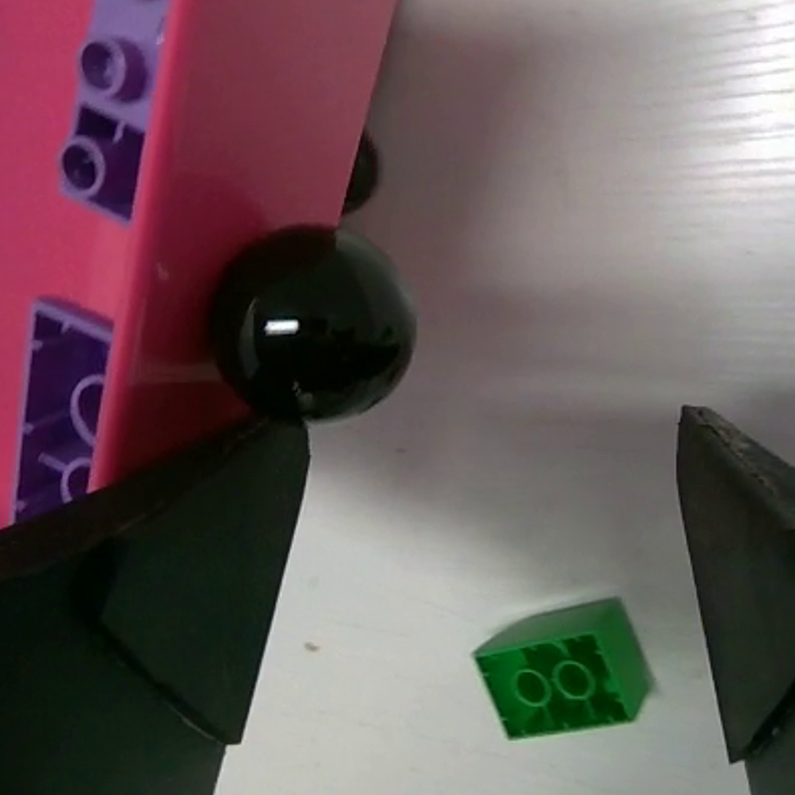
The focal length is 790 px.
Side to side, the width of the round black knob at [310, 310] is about 3.4 cm.
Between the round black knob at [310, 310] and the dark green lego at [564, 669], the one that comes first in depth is the round black knob.
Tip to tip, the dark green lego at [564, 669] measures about 5.2 cm.
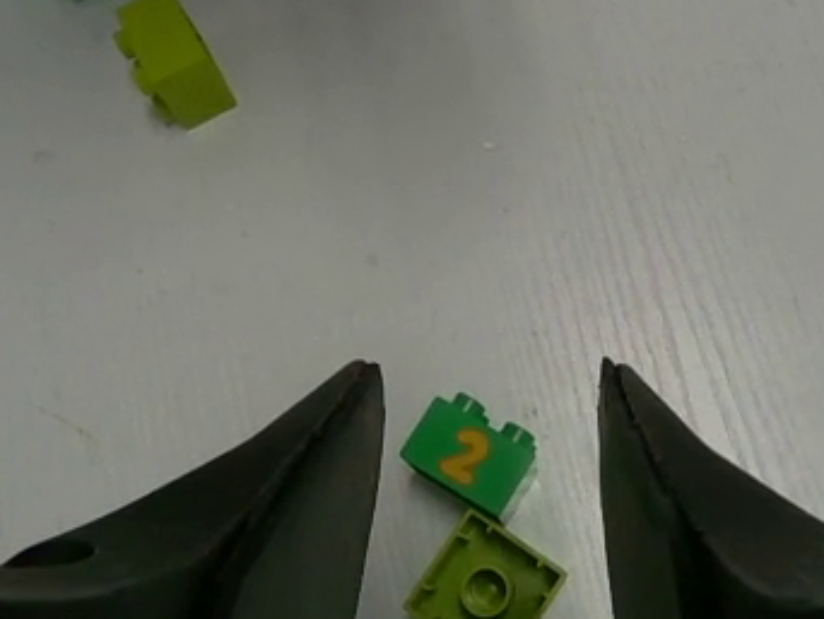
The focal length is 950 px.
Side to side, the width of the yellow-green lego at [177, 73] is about 2.5 cm.
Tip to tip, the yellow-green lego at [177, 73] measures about 4.3 cm.
